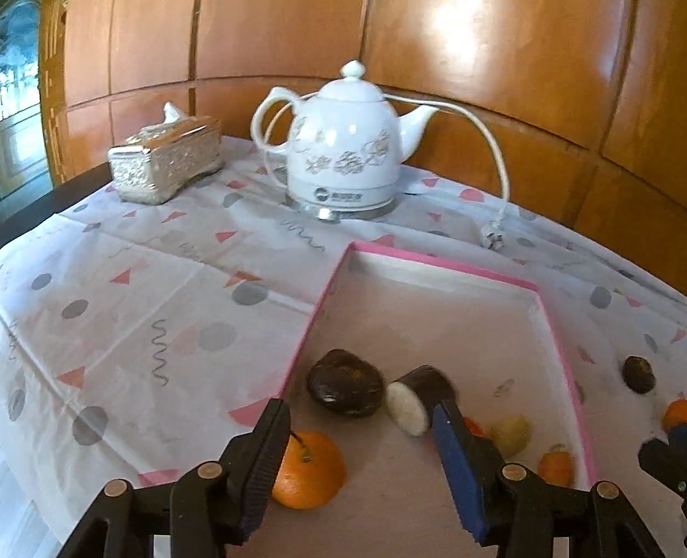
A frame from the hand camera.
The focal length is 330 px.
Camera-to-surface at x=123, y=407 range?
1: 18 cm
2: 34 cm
1

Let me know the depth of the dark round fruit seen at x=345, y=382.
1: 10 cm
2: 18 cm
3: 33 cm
2

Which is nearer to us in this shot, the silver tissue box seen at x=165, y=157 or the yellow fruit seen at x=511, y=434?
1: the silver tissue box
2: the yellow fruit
2

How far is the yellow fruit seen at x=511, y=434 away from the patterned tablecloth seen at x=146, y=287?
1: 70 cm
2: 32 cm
2

